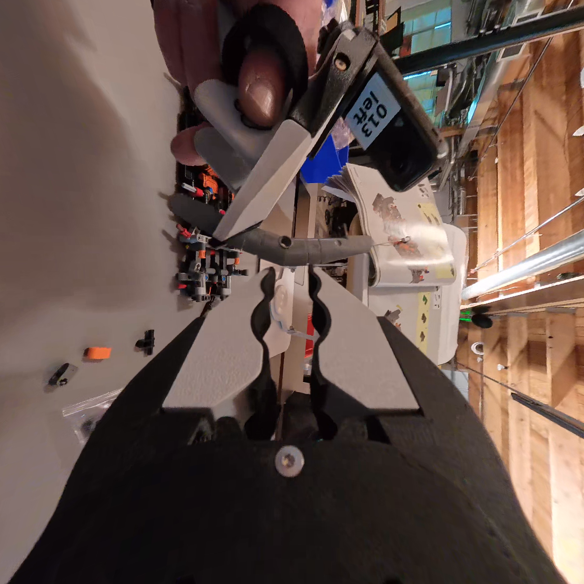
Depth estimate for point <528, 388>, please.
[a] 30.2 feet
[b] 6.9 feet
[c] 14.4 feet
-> c
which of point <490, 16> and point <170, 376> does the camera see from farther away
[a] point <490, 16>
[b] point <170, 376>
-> a
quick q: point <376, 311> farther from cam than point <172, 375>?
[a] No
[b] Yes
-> b
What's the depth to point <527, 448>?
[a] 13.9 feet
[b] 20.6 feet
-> a
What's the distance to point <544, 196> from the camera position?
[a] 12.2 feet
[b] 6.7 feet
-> a
